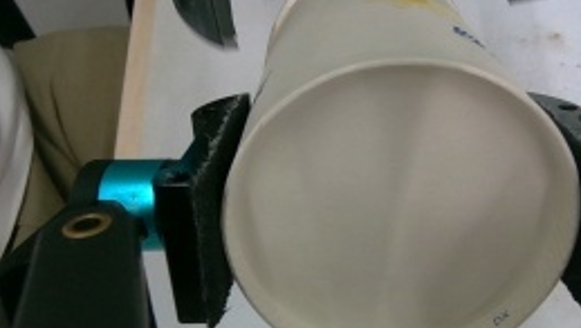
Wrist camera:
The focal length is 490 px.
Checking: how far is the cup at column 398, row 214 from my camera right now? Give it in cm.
The cup at column 398, row 214 sits about 7.6 centimetres away.
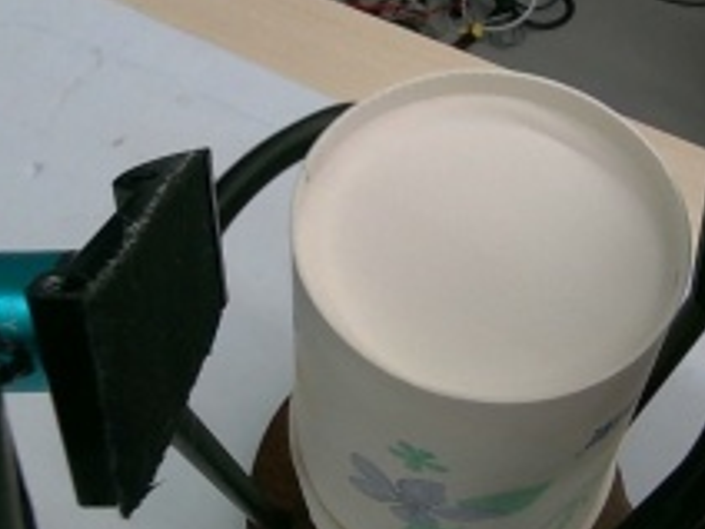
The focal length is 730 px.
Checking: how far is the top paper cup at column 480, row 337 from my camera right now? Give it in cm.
The top paper cup at column 480, row 337 sits about 9.7 centimetres away.
